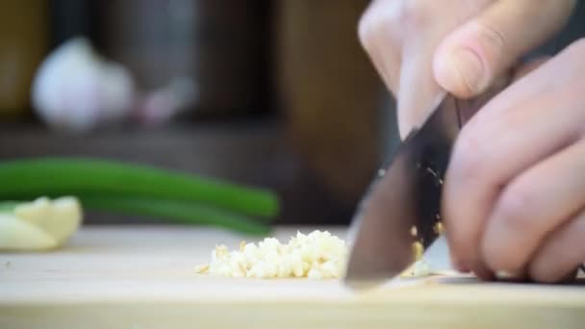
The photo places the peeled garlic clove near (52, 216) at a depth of 0.54 m.
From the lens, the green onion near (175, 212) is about 0.61 m away.
